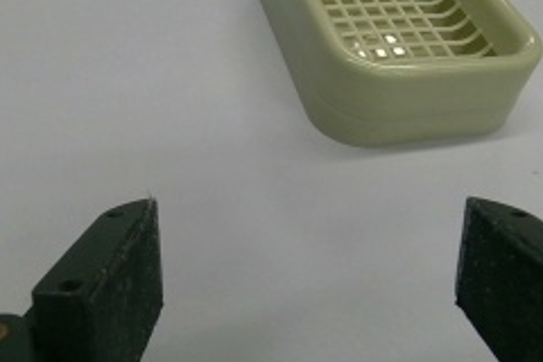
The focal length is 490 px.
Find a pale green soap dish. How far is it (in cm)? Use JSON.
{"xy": [449, 73], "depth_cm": 16.7}
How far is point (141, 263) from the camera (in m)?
0.087
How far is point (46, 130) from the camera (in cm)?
17.7
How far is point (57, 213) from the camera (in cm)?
15.6
